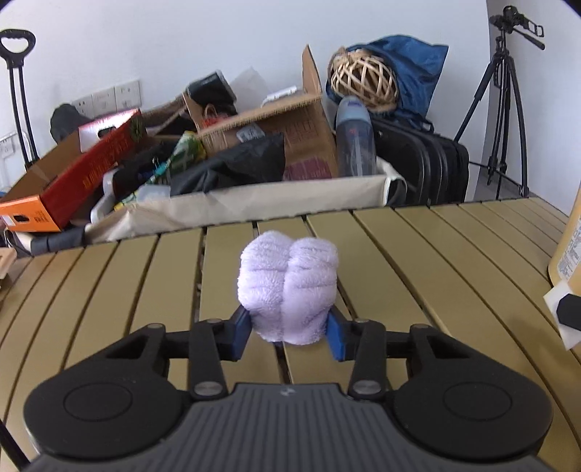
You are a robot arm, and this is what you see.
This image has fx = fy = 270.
nearer to lens (the spot at (118, 66) / the spot at (458, 107)) = The spot at (118, 66).
distance camera to the spot at (294, 237) = 29.0 cm.
depth to the spot at (132, 306) = 20.7 cm.
depth reading for the spot at (326, 132) = 45.1 cm.
spatial distance the spot at (313, 106) to the spot at (307, 113) = 1.8 cm.
est. distance the spot at (132, 306) to the spot at (294, 237) = 17.7 cm.
